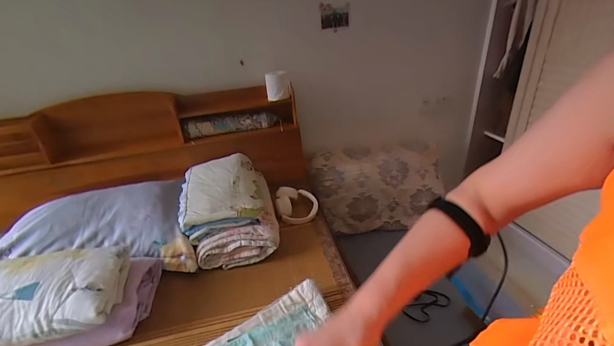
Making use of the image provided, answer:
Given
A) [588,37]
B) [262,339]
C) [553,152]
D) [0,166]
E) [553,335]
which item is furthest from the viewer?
[588,37]

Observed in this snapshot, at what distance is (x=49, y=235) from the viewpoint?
3.151 ft

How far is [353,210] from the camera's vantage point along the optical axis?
1.548m

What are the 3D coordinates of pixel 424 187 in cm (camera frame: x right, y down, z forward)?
(59.9, 7.2, 159.7)

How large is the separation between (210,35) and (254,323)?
908 millimetres

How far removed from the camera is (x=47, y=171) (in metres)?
1.187

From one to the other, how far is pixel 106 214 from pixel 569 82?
1944 mm

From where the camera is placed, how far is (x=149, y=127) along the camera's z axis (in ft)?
4.139

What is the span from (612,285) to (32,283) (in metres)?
1.039

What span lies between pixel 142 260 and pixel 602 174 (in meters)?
1.023

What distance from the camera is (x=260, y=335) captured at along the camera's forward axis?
0.775 meters

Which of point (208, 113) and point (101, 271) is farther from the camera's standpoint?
point (208, 113)

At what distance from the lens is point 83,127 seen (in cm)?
120.1

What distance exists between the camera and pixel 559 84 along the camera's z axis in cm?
140.7

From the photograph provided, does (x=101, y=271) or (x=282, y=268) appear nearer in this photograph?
(x=101, y=271)

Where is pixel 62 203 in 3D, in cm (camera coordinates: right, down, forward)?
(-80.5, 10.1, 102.8)

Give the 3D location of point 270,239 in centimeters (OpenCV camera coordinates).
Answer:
(-11.7, 21.5, 100.4)

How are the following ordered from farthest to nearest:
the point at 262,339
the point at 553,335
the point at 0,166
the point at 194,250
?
the point at 0,166
the point at 194,250
the point at 262,339
the point at 553,335

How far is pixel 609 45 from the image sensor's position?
1.311m

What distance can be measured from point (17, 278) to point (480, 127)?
2054 millimetres

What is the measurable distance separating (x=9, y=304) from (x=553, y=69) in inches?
80.58

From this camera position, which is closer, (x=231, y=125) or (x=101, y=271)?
(x=101, y=271)

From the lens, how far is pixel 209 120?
128.0 centimetres
